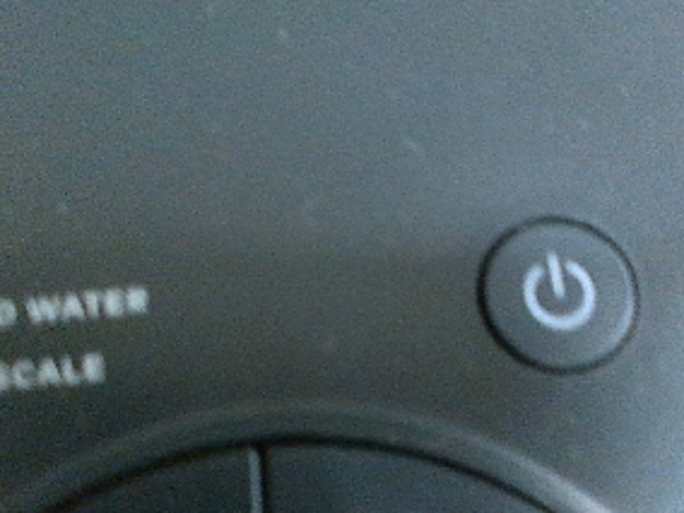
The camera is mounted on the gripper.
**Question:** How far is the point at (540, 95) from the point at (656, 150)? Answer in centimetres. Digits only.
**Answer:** 1.0

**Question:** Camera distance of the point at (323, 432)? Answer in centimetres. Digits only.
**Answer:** 5.3

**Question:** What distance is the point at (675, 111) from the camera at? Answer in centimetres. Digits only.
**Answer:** 6.1

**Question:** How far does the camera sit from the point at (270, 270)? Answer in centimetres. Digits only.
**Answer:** 5.6

